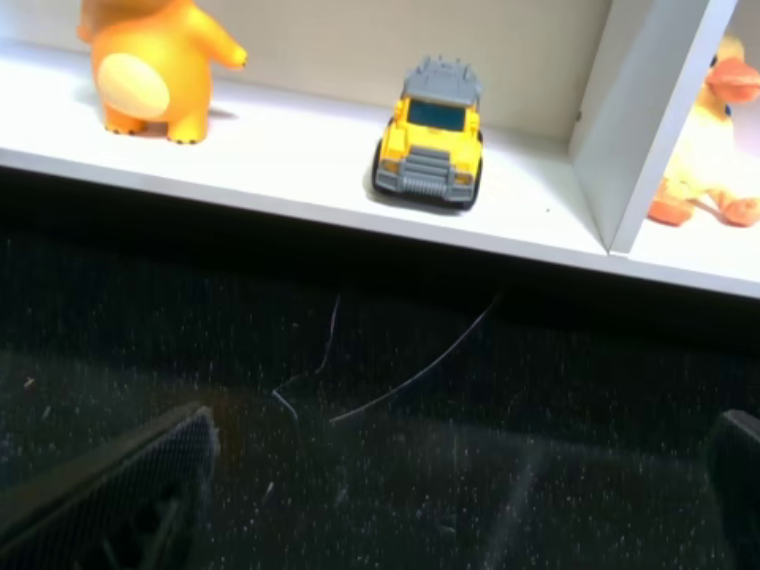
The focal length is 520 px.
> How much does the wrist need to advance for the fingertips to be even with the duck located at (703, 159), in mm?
282 mm in the pointing direction.
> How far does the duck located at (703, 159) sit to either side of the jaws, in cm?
It's 16 cm to the right.
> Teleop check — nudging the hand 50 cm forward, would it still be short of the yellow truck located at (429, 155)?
no
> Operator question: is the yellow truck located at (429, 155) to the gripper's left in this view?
yes
